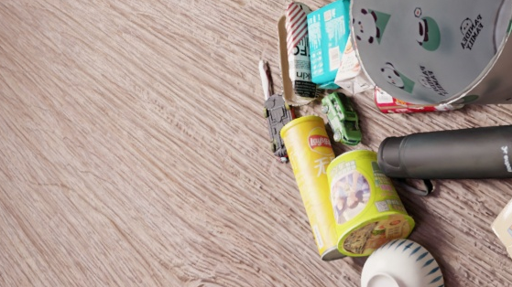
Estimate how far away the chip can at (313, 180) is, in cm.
126.9
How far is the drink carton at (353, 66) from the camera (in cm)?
122.7
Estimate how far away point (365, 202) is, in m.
1.132
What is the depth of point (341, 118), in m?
1.257
